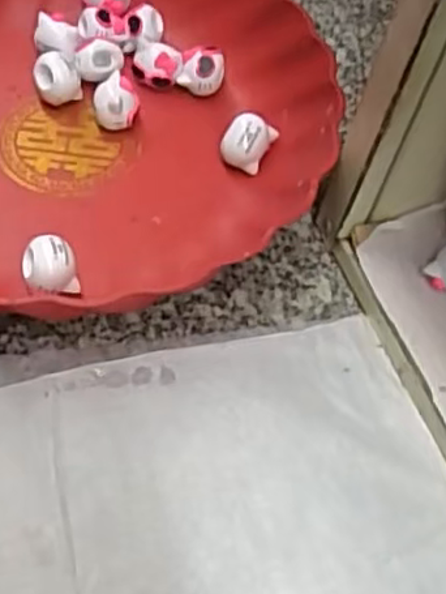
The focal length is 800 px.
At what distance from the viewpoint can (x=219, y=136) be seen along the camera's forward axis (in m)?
0.39

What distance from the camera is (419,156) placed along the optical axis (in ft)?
1.04

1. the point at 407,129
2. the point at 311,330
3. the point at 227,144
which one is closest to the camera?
the point at 407,129

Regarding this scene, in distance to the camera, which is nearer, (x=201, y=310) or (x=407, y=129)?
(x=407, y=129)

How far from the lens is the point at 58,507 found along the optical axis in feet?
0.92

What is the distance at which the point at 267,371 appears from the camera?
0.32 m

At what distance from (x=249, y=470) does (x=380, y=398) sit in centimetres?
6.2

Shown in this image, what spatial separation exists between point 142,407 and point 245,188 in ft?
0.41

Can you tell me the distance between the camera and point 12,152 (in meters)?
0.37

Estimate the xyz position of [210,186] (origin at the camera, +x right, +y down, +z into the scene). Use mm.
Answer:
(-6, -52, 375)

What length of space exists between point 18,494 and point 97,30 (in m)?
0.24

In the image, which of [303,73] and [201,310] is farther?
[303,73]

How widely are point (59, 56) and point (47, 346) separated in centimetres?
15.2

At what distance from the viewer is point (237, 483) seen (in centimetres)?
29.8

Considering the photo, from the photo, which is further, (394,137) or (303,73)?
(303,73)

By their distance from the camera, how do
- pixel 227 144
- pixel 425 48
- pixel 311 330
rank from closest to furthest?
pixel 425 48, pixel 311 330, pixel 227 144

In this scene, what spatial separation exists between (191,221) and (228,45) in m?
0.11

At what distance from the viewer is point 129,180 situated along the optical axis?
36.9cm

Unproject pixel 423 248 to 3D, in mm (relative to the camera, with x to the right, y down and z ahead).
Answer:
(83, -21, 344)

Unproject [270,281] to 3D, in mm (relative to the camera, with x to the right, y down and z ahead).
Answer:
(20, -7, 353)

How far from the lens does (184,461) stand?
11.75 inches

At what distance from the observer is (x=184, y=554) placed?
0.28 meters

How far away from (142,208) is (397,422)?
139 mm
